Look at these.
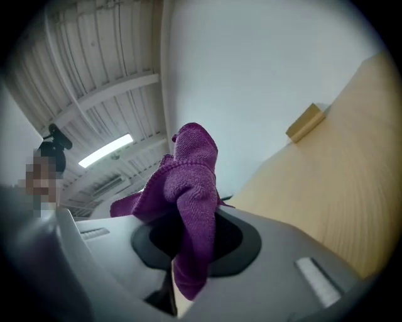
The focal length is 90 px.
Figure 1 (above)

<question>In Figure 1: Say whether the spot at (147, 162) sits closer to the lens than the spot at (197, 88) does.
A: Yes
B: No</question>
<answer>B</answer>
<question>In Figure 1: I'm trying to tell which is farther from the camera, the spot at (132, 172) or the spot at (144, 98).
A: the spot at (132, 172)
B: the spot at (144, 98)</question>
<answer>A</answer>
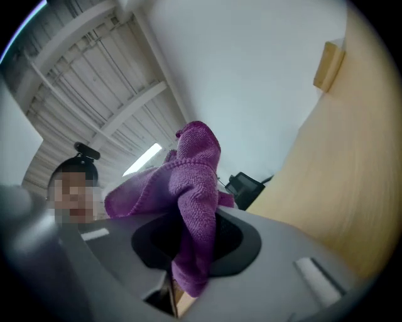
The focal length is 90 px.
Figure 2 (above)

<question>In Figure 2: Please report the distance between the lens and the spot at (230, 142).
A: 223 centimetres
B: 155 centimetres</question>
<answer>B</answer>
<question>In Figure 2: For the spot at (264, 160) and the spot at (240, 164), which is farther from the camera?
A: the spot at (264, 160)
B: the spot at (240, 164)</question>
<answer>B</answer>
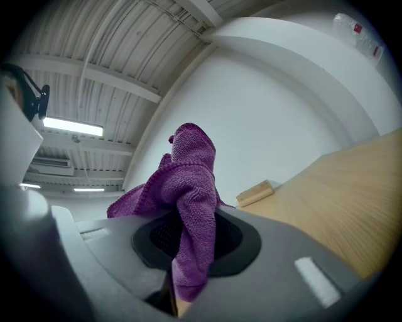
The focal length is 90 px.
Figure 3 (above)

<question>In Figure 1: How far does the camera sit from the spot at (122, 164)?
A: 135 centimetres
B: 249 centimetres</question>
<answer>B</answer>
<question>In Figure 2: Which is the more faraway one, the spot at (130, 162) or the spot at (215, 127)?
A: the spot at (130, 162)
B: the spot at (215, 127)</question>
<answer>A</answer>
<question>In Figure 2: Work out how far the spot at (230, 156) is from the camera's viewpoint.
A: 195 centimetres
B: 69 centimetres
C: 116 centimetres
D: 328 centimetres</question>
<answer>A</answer>
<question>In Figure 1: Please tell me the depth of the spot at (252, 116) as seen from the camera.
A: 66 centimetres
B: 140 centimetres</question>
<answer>A</answer>
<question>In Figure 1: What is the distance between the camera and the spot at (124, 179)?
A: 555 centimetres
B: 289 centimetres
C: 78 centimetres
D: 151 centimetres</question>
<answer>B</answer>
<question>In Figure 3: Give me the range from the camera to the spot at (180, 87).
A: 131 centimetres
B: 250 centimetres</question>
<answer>A</answer>
